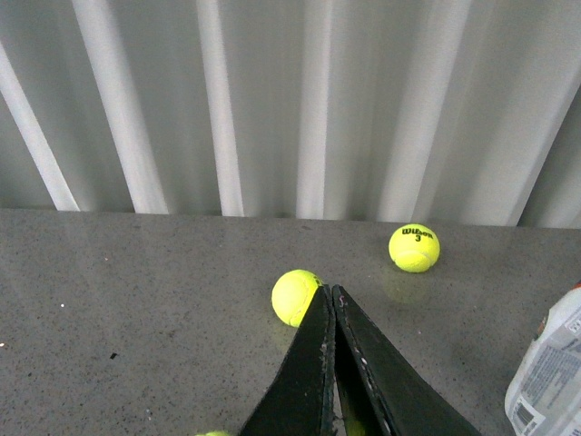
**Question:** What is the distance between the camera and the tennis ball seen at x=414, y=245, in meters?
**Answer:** Estimated at 0.494 meters.

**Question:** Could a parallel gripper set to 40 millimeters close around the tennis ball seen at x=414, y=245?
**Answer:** No

